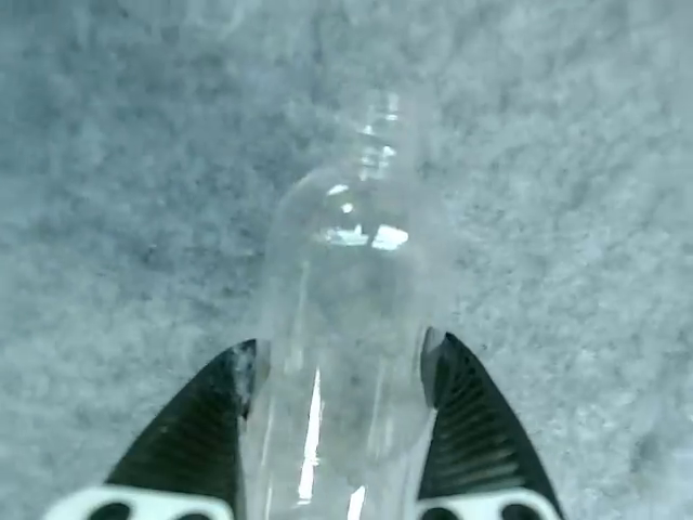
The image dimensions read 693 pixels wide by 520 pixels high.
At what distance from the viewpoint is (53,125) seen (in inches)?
4.58

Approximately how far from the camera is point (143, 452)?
0.270 ft

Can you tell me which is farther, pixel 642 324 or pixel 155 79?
pixel 642 324

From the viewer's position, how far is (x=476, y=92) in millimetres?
117

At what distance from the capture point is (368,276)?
0.394ft

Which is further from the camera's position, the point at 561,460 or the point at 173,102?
the point at 561,460

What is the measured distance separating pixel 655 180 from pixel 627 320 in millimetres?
39

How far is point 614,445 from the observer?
151 millimetres

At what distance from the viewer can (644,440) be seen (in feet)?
0.49

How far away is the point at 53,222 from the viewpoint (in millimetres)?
124

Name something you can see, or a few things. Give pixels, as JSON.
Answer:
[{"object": "clear bottle", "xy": [347, 271]}]

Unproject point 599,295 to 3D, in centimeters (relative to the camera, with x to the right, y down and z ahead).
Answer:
(6.6, 1.0, 13.4)

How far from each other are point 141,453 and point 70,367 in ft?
0.23

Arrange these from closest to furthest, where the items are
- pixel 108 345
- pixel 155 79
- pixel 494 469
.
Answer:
pixel 494 469, pixel 155 79, pixel 108 345

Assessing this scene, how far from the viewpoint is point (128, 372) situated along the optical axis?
0.455 feet

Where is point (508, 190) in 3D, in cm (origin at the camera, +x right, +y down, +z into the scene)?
(3.8, -1.8, 12.5)

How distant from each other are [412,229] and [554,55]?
0.171 ft

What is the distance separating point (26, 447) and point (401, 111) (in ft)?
0.48
